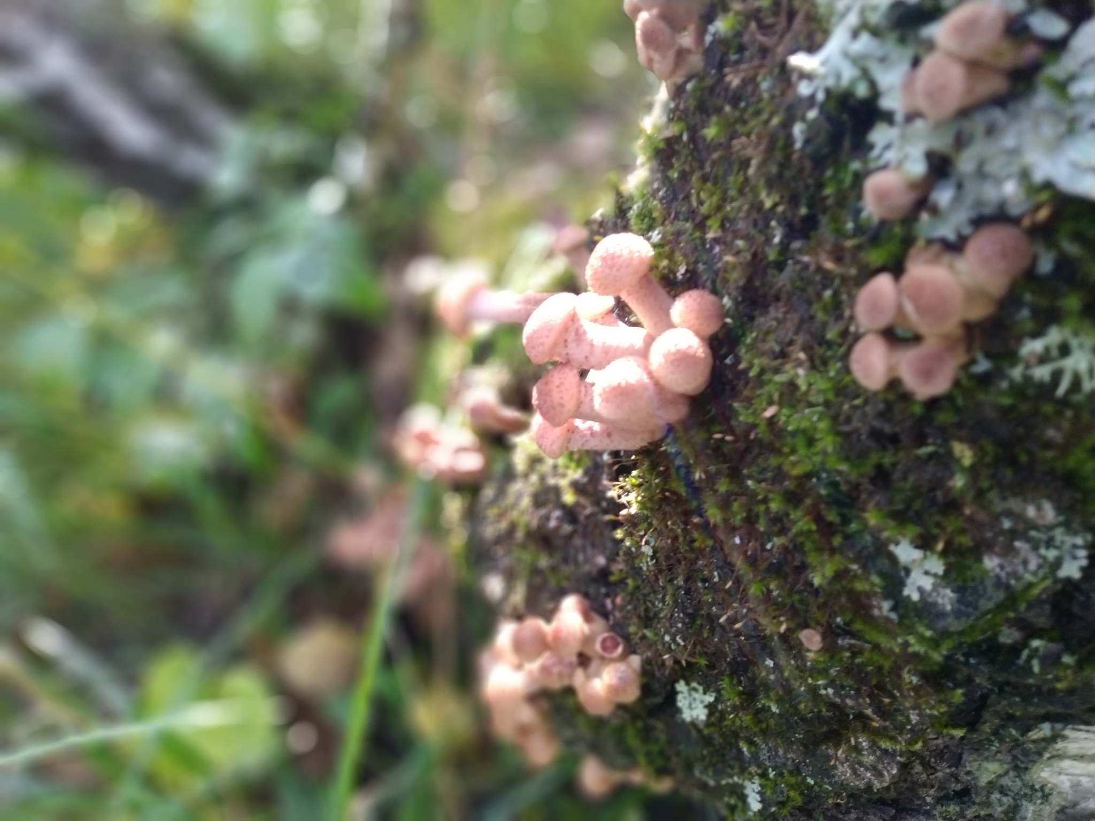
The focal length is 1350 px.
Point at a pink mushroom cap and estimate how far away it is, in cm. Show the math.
Location: (681, 361)
Endpoints: (663, 334), (701, 390)
Apparent size = sqrt((701 - 663)^2 + (390 - 334)^2) = 68 px
Actual size: about 2.0 cm
Distance = focal length * actual size / apparent size = 1350 * 2.0 / 68 = 39.7 cm
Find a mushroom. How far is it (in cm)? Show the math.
Location: (589, 436)
Endpoints: (532, 435), (662, 436)
Apparent size = sqrt((662 - 532)^2 + (436 - 435)^2) = 130 px
Actual size: about 4.1 cm
Distance = focal length * actual size / apparent size = 1350 * 4.1 / 130 = 42.6 cm
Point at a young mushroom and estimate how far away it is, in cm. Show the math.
Location: (577, 336)
Endpoints: (525, 326), (648, 347)
Apparent size = sqrt((648 - 525)^2 + (347 - 326)^2) = 125 px
Actual size: about 3.9 cm
Distance = focal length * actual size / apparent size = 1350 * 3.9 / 125 = 42.1 cm
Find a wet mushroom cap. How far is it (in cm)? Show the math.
Location: (997, 256)
Endpoints: (978, 287), (1017, 225)
Apparent size = sqrt((1017 - 978)^2 + (287 - 225)^2) = 73 px
Actual size: about 1.9 cm
Distance = focal length * actual size / apparent size = 1350 * 1.9 / 73 = 35.1 cm
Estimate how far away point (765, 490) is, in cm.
41.5
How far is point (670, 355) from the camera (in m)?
0.402
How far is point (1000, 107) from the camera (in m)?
0.362
